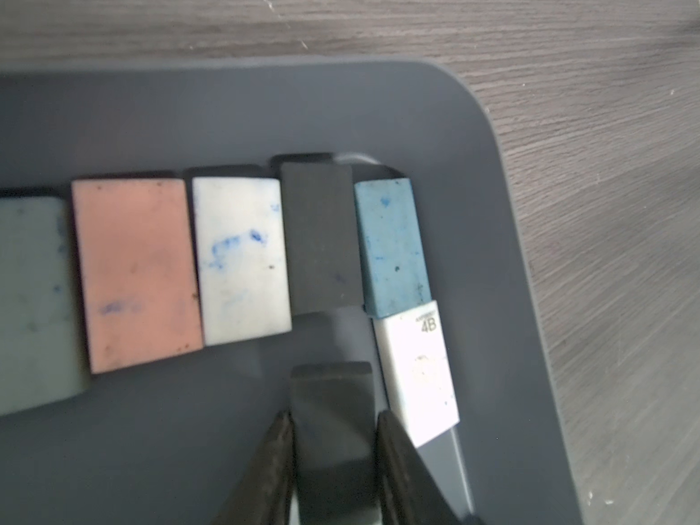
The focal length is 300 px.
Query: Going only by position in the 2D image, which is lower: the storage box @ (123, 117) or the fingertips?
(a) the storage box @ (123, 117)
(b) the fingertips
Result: (b)
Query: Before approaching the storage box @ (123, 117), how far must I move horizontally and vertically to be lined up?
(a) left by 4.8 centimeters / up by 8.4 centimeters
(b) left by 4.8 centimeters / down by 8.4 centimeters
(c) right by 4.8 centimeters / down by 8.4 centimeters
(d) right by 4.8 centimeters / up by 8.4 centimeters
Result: (a)
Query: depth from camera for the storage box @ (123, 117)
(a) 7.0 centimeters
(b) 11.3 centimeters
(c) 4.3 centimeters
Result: (a)
